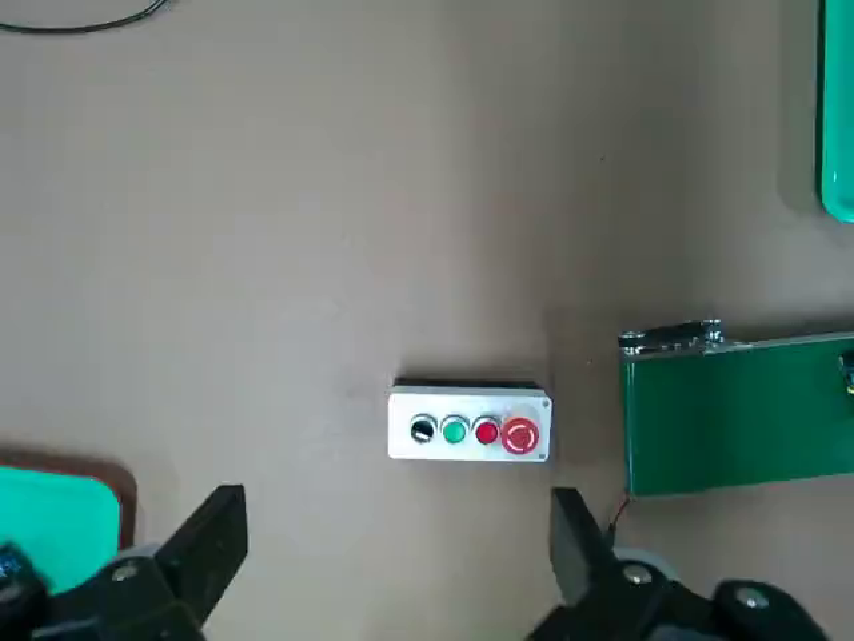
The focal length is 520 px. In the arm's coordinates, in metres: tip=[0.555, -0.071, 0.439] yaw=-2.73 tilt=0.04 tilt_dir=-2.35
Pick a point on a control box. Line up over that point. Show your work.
Control box: pixel (469, 423)
Going straight down, the gripper lands at: (415, 328)
Gap right in the picture ≈ 0.056 m
Gap up in the picture ≈ -0.092 m
Picture right, in the arm's axes = (cos(yaw), sin(yaw)) = (cos(-2.73), sin(-2.73)) = (-0.916, -0.400)
Picture up, in the arm's axes = (-sin(yaw), cos(yaw)) = (0.400, -0.916)
Move = gap right × picture right + gap up × picture up = 0.056 × (-0.916, -0.400) + (-0.092) × (0.400, -0.916) = (-0.088, 0.062) m
New position = tip + move = (0.555, -0.071) + (-0.088, 0.062) = (0.467, -0.009) m
Distance to move = √((-0.088)² + 0.062²) = 0.108 m
Lined up before the move (within 0.02 m)? 0.108 ≥ 0.02, so no
